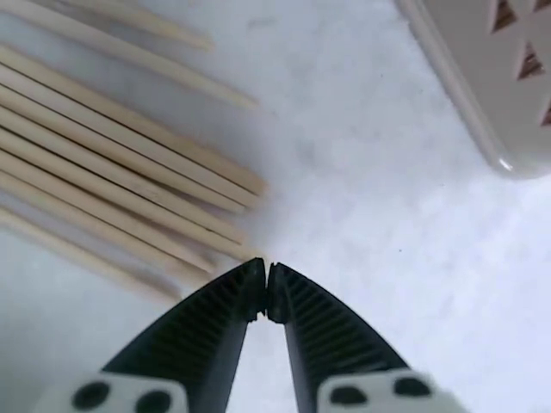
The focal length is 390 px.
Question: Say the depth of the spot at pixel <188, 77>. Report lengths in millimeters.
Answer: 132mm

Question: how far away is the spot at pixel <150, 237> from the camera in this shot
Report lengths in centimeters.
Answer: 13.6cm

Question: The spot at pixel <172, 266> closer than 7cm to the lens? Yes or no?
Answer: no

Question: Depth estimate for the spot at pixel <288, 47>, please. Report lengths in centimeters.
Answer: 13.5cm

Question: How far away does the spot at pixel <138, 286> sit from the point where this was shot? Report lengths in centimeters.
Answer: 13.9cm

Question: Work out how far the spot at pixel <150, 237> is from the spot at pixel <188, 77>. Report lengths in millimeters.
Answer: 57mm

